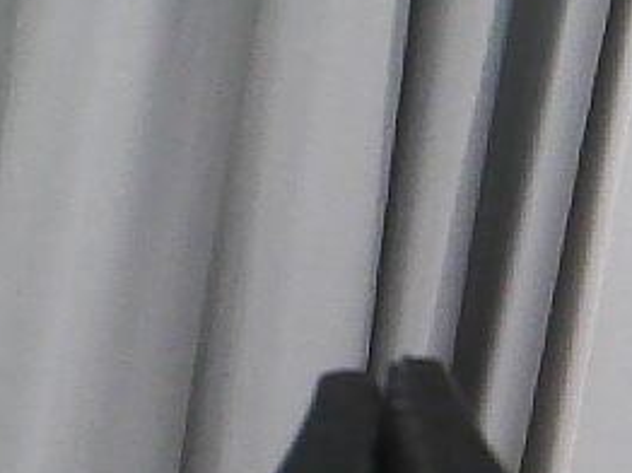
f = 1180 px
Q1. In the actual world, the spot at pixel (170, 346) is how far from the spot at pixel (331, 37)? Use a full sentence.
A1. The spot at pixel (331, 37) lies at a distance from the spot at pixel (170, 346) of about 23.4 centimeters.

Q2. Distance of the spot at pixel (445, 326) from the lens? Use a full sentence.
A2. The estimated depth of the spot at pixel (445, 326) from the camera is 81.2 centimeters.

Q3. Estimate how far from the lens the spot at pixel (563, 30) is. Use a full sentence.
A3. From the viewpoint of this photo, the spot at pixel (563, 30) is 81.4 centimeters away.

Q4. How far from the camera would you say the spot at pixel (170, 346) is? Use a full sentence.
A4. The image puts the spot at pixel (170, 346) at a depth of 79.7 centimeters.

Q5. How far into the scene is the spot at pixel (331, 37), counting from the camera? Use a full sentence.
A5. The estimated depth of the spot at pixel (331, 37) from the camera is 80.5 centimeters.

